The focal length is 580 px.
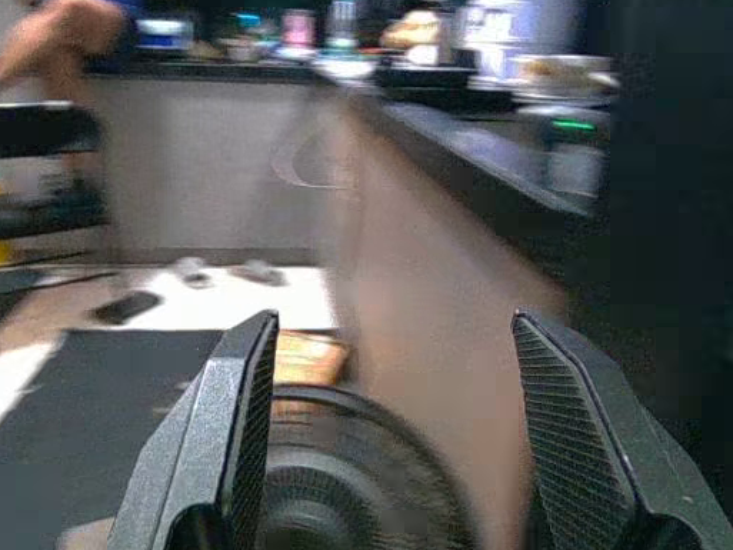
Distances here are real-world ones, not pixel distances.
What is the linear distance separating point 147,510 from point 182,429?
0.012m

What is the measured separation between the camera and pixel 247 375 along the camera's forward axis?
0.087 m

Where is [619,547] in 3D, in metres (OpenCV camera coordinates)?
(0.031, 0.034, 0.075)

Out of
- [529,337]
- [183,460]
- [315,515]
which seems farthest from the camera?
[315,515]

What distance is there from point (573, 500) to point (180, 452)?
5.6 centimetres

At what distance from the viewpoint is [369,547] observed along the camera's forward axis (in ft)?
1.781

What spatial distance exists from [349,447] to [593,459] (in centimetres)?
49.2

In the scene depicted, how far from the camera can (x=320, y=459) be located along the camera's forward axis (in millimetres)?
548

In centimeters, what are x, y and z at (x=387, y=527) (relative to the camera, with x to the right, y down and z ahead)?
(1.9, 23.1, 54.3)

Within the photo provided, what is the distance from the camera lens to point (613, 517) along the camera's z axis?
0.245ft

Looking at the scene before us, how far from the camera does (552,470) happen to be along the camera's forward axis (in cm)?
9.6

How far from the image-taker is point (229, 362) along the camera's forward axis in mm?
92

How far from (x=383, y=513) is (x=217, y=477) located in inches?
20.21

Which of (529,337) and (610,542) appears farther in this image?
(529,337)

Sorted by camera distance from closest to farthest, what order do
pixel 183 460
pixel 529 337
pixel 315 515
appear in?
pixel 183 460
pixel 529 337
pixel 315 515

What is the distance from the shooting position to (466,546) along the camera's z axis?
534 mm

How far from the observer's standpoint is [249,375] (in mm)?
87

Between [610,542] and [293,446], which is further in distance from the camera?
[293,446]

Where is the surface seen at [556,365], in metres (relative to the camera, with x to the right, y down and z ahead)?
(0.030, 0.014, 0.095)

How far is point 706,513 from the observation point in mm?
70

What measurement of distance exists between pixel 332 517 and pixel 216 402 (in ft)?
1.648

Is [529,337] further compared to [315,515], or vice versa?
[315,515]
